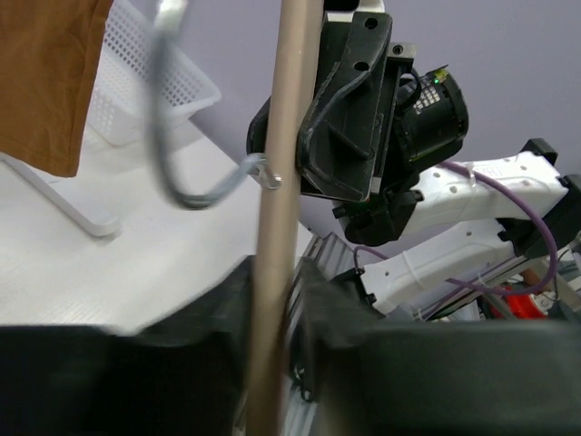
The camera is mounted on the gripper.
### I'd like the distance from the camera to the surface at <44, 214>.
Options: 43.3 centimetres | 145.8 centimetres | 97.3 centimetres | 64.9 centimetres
43.3 centimetres

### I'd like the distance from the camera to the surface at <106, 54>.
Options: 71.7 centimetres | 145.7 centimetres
71.7 centimetres

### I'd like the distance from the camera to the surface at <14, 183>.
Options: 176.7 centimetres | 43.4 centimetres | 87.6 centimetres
43.4 centimetres

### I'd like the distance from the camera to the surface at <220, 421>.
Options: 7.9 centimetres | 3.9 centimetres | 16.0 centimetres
7.9 centimetres

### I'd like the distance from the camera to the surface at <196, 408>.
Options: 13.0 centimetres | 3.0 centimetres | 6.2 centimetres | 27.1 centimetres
6.2 centimetres

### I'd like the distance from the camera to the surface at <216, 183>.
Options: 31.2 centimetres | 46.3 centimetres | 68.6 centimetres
68.6 centimetres

